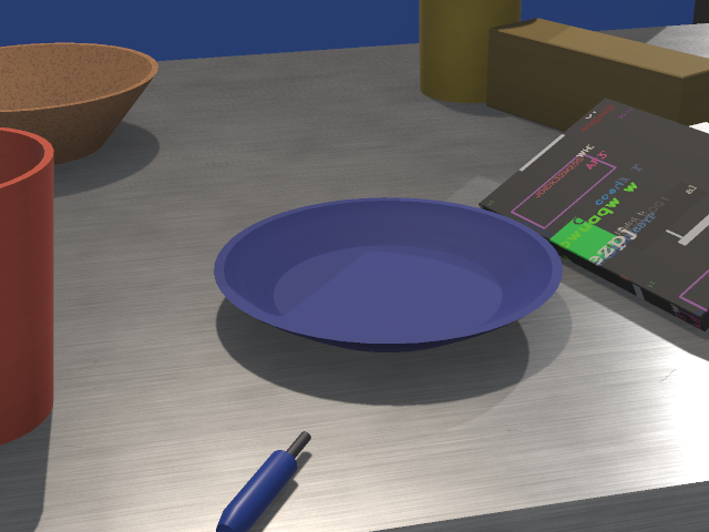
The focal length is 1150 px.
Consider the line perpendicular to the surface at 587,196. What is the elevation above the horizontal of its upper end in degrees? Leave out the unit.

63

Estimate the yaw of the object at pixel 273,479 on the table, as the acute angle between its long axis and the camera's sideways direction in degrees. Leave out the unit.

67

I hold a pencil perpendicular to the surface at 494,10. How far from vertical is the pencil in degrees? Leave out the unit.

90

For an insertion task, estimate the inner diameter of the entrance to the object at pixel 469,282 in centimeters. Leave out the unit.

14.1

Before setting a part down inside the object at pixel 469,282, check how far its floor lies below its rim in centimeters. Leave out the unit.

1.5

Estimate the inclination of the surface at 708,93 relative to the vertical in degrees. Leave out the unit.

0

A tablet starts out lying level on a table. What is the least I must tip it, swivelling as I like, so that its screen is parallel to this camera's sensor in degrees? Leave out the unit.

65

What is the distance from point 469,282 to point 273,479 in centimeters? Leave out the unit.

17.1

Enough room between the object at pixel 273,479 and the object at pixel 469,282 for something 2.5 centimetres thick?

yes

